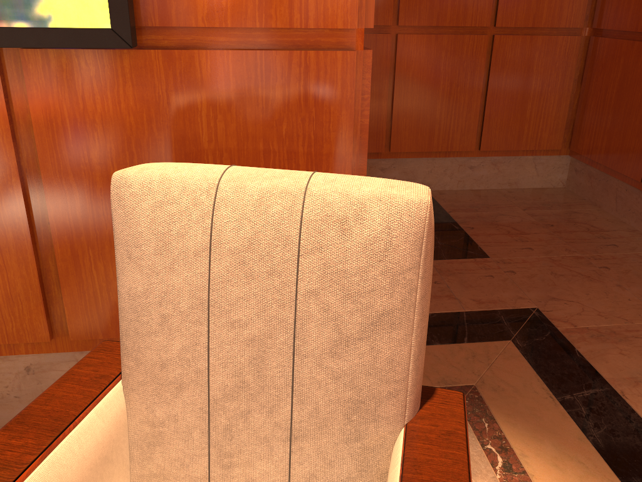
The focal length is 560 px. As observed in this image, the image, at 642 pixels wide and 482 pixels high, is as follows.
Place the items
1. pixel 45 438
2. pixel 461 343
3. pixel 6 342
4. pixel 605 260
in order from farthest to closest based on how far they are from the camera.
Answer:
pixel 605 260
pixel 461 343
pixel 6 342
pixel 45 438

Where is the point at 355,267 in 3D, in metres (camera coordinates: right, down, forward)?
(0.05, 0.08, 0.85)

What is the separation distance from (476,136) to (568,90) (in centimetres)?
68

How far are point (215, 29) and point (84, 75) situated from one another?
31 centimetres

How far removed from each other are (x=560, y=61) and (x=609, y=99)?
0.41 meters

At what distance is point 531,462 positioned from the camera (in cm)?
161

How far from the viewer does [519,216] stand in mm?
3462

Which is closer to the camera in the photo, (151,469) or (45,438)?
(45,438)

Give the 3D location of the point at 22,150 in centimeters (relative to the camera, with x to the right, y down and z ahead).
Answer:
(-71, -16, 131)

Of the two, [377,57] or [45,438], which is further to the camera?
[377,57]

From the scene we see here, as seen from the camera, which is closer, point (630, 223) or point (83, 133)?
point (83, 133)

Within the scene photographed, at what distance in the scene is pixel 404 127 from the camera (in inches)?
144

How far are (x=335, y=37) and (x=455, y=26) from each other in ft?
8.04

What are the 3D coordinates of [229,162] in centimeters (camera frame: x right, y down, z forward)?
(-22, -14, 137)

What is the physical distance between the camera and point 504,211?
11.6 ft

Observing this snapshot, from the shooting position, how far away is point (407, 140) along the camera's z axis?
3.70 m

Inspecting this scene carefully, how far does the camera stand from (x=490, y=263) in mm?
2822

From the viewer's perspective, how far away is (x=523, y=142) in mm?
3808

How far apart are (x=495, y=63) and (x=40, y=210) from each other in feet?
9.92

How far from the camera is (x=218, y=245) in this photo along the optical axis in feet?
2.92

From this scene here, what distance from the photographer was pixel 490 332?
2231 millimetres

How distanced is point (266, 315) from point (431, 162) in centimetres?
311

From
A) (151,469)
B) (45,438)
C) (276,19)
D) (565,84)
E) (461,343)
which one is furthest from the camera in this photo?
(565,84)
